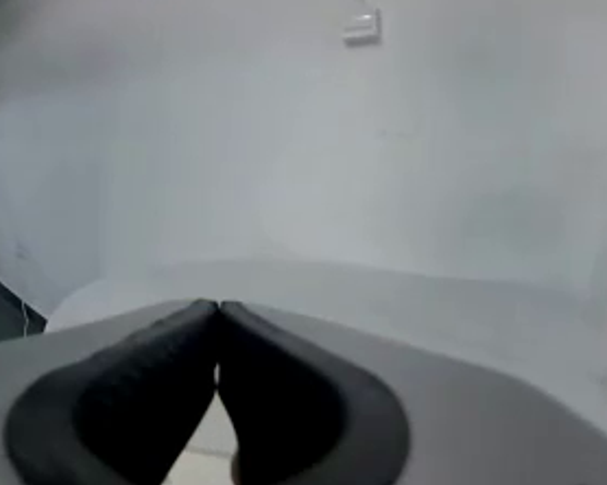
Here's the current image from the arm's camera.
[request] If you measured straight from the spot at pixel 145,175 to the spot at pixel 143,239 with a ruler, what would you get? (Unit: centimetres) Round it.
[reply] 23
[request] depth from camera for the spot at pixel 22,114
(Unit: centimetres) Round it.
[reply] 130
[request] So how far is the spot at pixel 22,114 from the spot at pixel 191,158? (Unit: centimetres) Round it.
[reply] 130
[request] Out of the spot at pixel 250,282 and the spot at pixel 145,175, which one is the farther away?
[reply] spot at pixel 145,175
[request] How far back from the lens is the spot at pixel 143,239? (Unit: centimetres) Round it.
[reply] 109
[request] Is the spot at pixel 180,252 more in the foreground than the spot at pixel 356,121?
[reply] no
